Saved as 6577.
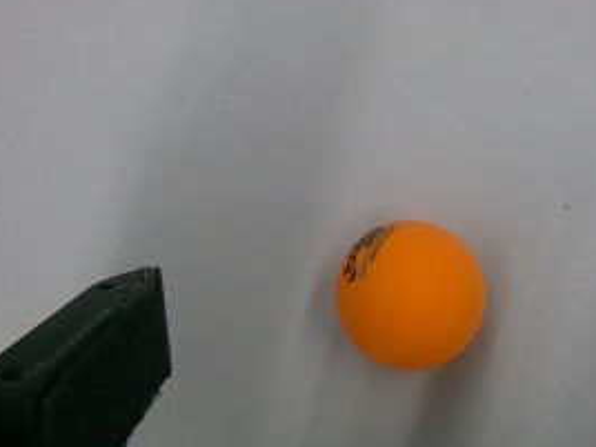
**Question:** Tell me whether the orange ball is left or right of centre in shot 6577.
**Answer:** Right.

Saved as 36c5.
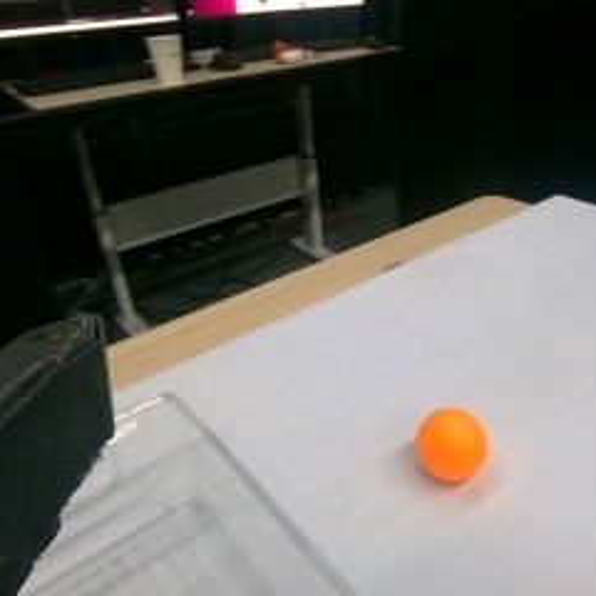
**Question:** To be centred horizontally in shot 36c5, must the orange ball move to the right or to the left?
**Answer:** Left.

